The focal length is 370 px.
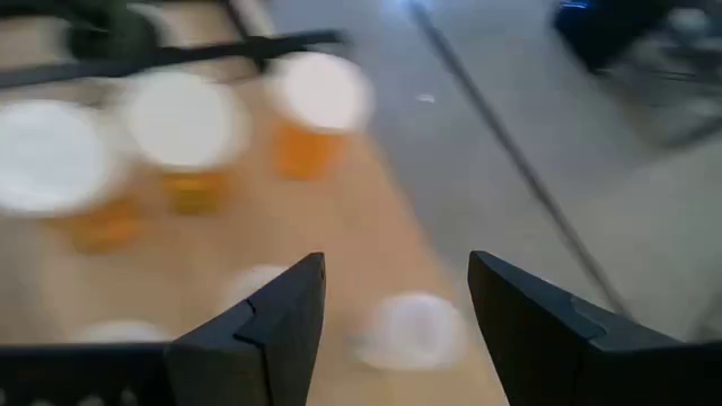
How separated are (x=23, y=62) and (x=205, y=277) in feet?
1.077

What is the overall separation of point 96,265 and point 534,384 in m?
0.193

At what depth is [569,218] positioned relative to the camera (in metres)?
1.724

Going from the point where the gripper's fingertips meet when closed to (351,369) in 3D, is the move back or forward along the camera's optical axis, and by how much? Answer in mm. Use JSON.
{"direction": "forward", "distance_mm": 86}

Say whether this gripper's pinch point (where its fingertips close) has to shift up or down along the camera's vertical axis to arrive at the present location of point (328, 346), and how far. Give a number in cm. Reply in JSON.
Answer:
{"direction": "down", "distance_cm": 5.9}

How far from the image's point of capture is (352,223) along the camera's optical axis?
0.747ft

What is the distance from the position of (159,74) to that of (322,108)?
2.72 inches

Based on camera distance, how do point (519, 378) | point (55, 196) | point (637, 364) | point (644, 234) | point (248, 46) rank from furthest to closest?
point (644, 234)
point (248, 46)
point (55, 196)
point (519, 378)
point (637, 364)

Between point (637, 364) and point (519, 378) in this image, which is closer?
point (637, 364)

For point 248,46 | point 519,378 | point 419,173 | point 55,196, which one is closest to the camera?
point 519,378

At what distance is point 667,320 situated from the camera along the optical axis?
1708 millimetres

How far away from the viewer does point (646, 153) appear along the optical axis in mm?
2149

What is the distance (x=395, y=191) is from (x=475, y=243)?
1.314m

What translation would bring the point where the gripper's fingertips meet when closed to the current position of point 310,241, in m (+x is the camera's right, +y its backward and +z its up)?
(-0.044, -0.105, -0.004)

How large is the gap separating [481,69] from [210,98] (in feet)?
6.565

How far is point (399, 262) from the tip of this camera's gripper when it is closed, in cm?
12.1

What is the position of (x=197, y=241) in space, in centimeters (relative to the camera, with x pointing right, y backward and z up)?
(-9.0, -19.3, -2.1)

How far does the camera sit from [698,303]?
1.840 m

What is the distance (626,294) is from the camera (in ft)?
5.486

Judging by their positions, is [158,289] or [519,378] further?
[158,289]

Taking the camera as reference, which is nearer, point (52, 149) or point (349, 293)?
point (52, 149)

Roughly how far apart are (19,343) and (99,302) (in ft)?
0.099

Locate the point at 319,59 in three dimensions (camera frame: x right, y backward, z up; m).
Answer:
(-0.024, -0.182, 0.072)

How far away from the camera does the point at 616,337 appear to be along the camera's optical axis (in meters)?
0.058

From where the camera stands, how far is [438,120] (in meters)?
1.677

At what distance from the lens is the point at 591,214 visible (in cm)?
178.7

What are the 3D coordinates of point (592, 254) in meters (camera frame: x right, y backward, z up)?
(1.049, -1.692, -0.238)
